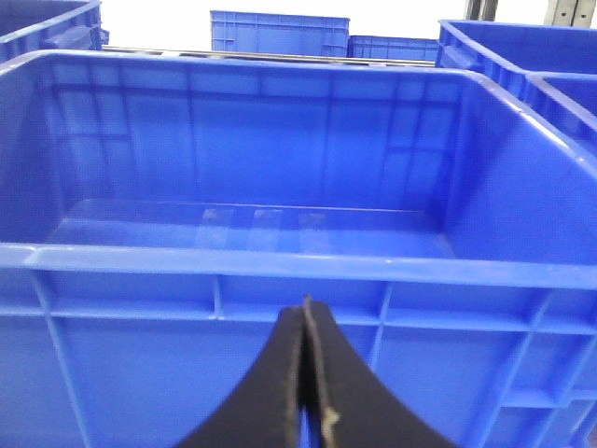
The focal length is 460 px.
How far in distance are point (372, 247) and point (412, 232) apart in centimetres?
5.2

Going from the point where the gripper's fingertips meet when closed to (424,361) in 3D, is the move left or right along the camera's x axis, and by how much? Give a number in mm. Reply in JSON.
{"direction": "right", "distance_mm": 53}

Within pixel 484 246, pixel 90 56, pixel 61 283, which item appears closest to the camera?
pixel 61 283

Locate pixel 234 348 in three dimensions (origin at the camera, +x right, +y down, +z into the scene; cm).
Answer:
(-2.9, 5.7, 19.4)

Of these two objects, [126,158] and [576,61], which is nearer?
[126,158]

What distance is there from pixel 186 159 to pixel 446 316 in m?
0.35

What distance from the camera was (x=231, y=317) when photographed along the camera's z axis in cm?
17.8

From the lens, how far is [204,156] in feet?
1.53

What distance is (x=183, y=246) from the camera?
0.43 m

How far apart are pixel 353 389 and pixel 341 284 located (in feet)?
0.32

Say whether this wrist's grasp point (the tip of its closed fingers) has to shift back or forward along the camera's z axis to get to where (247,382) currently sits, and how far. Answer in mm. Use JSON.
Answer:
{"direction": "back", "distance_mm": 38}

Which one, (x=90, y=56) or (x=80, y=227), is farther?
(x=80, y=227)

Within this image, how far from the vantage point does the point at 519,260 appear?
32.8 centimetres

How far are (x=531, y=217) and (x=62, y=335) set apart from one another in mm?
290

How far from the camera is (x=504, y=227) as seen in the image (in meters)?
0.35

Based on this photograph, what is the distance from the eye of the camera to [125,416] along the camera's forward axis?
0.22 m

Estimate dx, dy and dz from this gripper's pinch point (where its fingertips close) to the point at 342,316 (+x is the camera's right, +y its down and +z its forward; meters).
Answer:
(0.015, 0.008, 0.063)

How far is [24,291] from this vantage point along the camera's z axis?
17.3 centimetres

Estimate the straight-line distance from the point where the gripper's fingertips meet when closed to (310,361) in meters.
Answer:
0.03

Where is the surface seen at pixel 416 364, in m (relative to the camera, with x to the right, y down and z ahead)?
(0.050, 0.066, 0.202)

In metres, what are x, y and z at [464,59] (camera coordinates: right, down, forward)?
(0.200, -0.192, 0.570)

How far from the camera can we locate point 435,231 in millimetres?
473

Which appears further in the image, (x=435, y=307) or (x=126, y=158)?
(x=126, y=158)

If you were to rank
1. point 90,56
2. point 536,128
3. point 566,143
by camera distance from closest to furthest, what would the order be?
point 566,143, point 536,128, point 90,56

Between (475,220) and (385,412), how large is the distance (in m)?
0.36

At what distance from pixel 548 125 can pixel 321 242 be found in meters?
0.22

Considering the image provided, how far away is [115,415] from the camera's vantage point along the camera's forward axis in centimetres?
21.7
